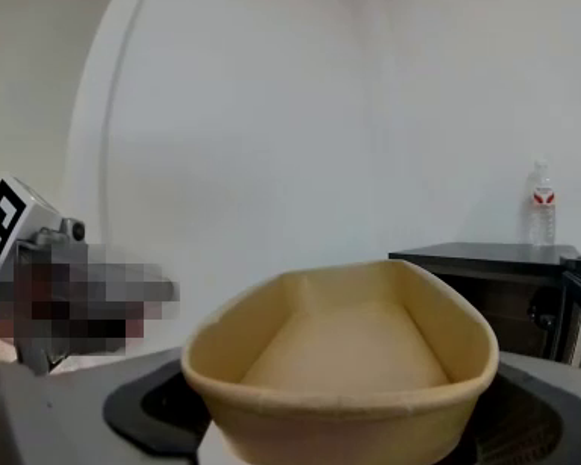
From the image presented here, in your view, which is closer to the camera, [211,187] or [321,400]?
[321,400]

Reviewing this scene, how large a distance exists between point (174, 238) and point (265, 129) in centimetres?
42.7

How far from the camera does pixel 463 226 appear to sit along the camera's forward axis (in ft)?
2.000

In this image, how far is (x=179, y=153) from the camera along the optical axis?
62.0 cm

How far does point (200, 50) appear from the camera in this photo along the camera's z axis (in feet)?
2.060

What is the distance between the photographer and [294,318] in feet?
0.584

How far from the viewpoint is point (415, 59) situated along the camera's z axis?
2.290 ft

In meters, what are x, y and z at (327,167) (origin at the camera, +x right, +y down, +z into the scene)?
(0.130, -0.240, 0.819)

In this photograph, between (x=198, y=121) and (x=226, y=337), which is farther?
(x=198, y=121)

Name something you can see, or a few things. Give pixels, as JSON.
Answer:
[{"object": "empty container", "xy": [344, 362]}]

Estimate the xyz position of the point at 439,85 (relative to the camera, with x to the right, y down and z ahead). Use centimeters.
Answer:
(50.5, -54.4, 63.0)

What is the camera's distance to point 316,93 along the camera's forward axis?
0.805m

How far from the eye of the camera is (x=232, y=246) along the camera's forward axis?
67.9cm

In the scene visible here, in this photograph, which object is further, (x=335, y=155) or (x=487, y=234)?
(x=335, y=155)

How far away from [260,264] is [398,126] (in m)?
0.743

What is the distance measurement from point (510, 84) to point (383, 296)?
787 millimetres

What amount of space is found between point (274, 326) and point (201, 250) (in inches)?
21.42

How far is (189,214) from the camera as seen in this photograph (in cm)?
63.2
